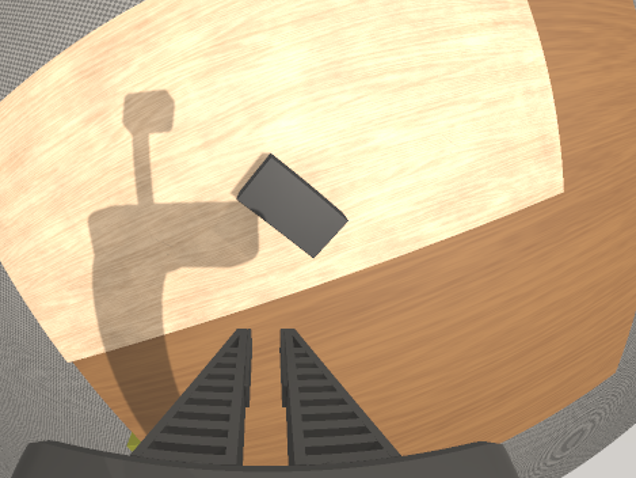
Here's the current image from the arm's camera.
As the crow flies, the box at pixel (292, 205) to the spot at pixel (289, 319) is 140 millimeters.
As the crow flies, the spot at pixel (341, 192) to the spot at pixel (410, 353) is 230 millimeters.
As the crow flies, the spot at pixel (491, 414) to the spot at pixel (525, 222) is 357 millimeters.
